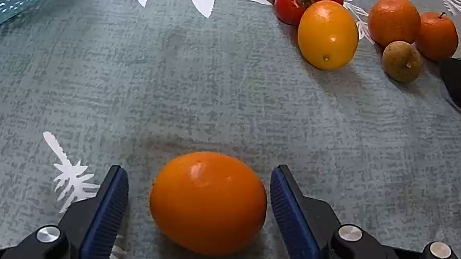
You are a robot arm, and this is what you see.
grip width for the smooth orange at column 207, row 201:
3.9 centimetres
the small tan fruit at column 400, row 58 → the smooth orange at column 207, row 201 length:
15.6 centimetres
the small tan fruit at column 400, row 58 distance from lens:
17.1 centimetres
